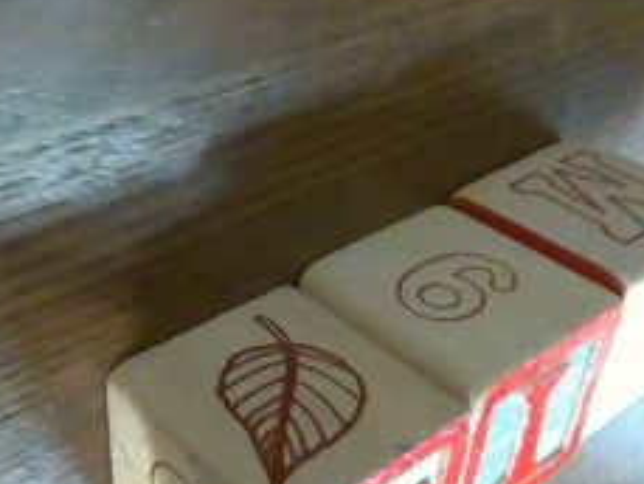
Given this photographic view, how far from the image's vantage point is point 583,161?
0.148 meters

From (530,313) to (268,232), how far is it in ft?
0.112

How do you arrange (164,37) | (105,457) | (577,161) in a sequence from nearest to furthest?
1. (164,37)
2. (105,457)
3. (577,161)

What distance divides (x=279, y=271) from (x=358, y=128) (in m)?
0.021

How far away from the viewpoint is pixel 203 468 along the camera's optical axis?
95 millimetres

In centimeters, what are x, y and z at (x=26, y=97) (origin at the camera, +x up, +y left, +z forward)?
(1.3, 2.7, 8.1)

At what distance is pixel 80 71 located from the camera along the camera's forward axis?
84 mm

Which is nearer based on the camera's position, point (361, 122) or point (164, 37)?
point (164, 37)

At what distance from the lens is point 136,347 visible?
106mm

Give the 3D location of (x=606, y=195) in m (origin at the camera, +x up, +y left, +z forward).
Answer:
(0.007, -0.041, 0.141)

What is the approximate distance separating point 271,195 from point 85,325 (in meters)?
0.028

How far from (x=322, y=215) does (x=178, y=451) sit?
0.123 ft

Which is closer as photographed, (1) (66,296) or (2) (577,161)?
(1) (66,296)

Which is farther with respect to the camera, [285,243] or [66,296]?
[285,243]

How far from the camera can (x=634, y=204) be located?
14.0cm

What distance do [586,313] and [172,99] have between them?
0.195 ft

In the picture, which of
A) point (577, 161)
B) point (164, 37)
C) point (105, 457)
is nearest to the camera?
point (164, 37)

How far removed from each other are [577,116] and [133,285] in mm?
87

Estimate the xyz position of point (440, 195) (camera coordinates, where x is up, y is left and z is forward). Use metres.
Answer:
(0.007, -0.017, 0.137)

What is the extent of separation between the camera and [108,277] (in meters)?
0.098

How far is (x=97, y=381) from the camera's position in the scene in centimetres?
10.4

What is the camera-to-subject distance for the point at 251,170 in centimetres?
10.7

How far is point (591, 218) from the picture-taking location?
0.445 ft
